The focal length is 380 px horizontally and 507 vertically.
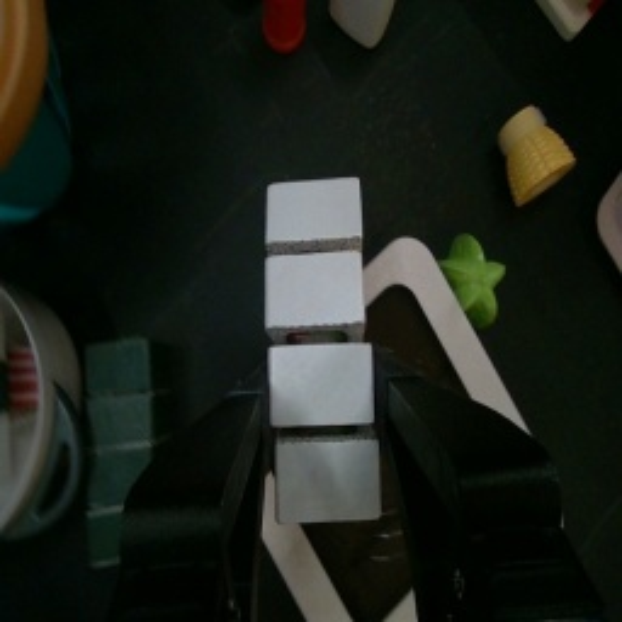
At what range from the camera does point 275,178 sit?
10.05 inches

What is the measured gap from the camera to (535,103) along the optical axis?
266 millimetres

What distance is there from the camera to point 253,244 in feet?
0.825

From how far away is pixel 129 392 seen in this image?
0.656ft

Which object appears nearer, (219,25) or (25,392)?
(25,392)

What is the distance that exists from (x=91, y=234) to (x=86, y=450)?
11.0 cm

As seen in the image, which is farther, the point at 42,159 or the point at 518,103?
the point at 518,103

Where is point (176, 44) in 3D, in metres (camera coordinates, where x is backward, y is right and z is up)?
(-0.259, -0.093, 0.139)

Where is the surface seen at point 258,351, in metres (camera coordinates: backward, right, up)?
(-0.246, -0.034, -0.018)

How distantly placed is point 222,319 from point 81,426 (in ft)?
0.295

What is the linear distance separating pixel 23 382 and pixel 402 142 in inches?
10.02

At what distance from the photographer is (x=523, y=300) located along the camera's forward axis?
257 mm

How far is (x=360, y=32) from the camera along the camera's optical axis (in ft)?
0.820

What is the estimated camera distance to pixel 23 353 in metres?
0.207

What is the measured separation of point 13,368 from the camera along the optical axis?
0.206 m

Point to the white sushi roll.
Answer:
(317, 343)

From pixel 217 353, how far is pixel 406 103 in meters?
0.181
